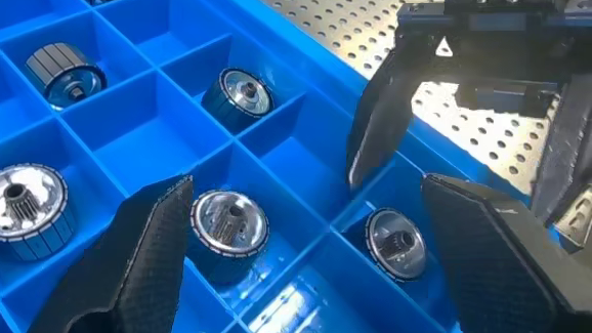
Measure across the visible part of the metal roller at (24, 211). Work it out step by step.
Actual size: about 3.4 cm
Opposite edges: (3, 246), (51, 169)
Size in pixels = sqrt((51 - 3)^2 + (246 - 169)^2) = 91 px
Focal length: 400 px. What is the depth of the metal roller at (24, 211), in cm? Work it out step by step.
Distance from the camera = focal length * actual size / size in pixels = 400 * 3.4 / 91 = 14.9 cm
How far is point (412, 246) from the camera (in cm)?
17.3
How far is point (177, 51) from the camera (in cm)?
25.3
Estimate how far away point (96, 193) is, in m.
0.18
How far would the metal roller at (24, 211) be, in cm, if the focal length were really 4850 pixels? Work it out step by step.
Distance from the camera = focal length * actual size / size in pixels = 4850 * 3.4 / 91 = 181.2 cm
